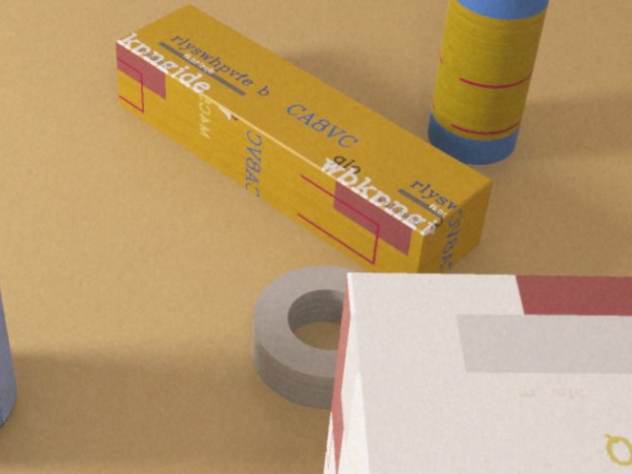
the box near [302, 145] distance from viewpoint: 0.508 meters
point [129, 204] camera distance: 0.531 meters
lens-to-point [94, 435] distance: 0.438 meters
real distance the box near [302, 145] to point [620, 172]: 0.164 meters
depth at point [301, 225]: 0.527 meters
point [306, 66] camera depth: 0.617 meters
